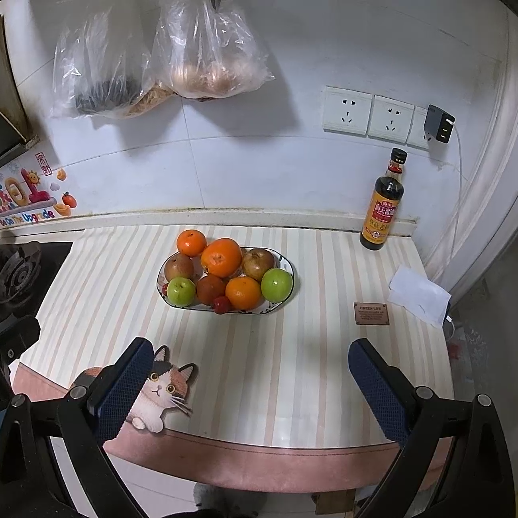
**Question:** If the arms must not cross, with one working from the image's left and the other from its right, which object goes to the left arm, the dark sauce bottle at column 387, row 189 or the brighter orange at column 242, row 290?
**Answer:** the brighter orange

**Question:** Does the small card at column 367, row 313 appear somewhere other than right of the photo's centre?
**Answer:** no

**Question:** Swinging the camera left or right would put the small card at column 367, row 313 farther from the centre of view. Which is it?
**Answer:** left

**Question:** If the centre marker had to be moved to sit on the white cloth at column 412, row 292, should the marker go left or right?
**Answer:** right

**Question:** Which way should a wrist camera swing, right or left, to re-center its view from the dark sauce bottle at column 387, row 189 to the brighter orange at column 242, row 290?
**Answer:** left

